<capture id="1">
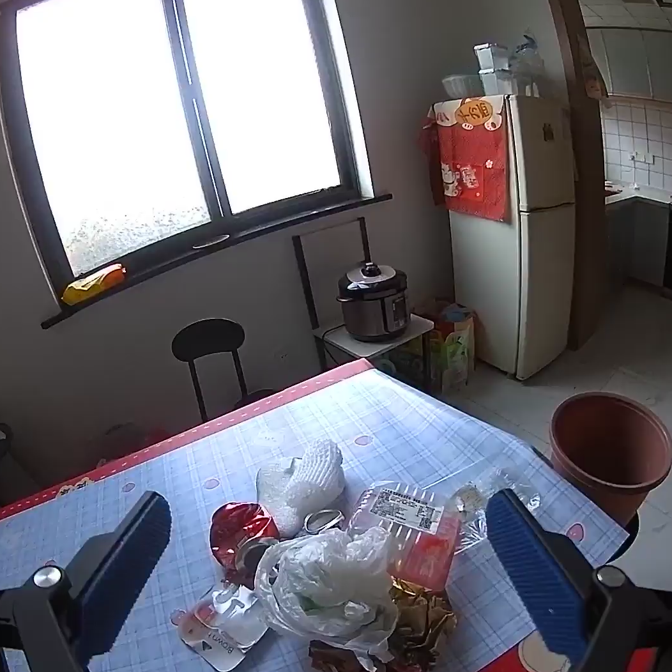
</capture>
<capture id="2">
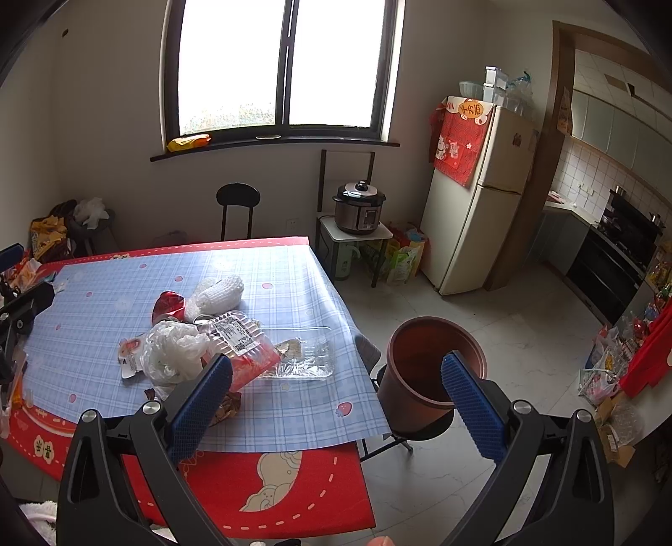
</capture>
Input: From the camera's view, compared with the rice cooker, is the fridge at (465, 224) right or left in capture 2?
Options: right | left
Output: right
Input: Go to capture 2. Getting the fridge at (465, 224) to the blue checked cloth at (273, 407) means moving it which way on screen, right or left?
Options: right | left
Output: left
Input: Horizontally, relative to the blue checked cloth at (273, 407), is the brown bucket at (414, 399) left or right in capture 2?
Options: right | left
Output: right
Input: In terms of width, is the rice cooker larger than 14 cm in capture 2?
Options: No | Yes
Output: Yes
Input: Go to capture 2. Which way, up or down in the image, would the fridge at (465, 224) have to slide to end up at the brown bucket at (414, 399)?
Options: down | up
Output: down
